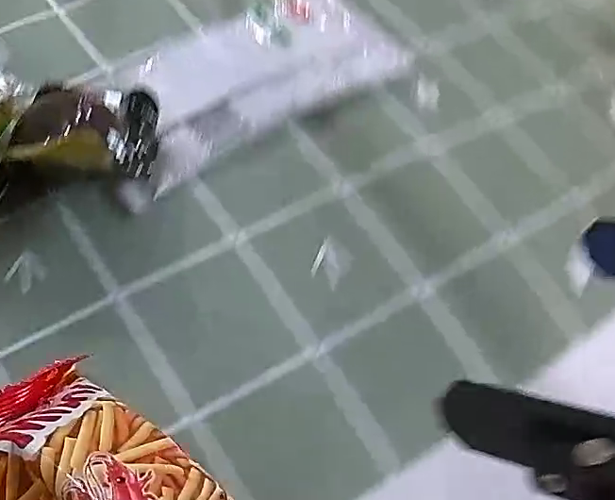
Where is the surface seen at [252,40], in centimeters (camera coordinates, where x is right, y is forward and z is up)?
(-2.0, 29.1, 8.9)

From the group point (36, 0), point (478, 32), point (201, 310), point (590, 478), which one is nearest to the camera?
point (590, 478)

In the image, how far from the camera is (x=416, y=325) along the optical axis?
0.246 meters

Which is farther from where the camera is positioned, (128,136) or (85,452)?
(128,136)

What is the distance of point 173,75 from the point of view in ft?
0.899

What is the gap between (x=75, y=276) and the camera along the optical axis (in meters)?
0.231

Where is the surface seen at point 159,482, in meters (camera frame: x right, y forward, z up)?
(-0.029, 0.133, -0.046)

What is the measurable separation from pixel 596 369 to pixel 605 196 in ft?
0.284

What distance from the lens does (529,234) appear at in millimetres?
278

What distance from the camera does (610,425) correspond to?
13.0cm

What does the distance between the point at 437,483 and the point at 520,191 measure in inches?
5.16

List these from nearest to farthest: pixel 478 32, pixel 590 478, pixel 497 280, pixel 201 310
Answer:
1. pixel 590 478
2. pixel 201 310
3. pixel 497 280
4. pixel 478 32

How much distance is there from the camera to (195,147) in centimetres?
25.8

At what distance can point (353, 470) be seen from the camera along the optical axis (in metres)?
0.214

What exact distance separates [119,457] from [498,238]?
18.7 centimetres

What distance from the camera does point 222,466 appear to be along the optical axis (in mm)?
207

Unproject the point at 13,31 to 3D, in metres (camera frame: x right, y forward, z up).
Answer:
(-0.126, 0.292, 0.104)

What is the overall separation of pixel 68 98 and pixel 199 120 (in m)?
0.051

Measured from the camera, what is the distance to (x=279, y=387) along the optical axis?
0.736ft

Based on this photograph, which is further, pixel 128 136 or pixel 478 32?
pixel 478 32

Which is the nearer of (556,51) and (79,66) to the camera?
(79,66)

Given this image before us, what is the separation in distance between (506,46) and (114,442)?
0.945 ft
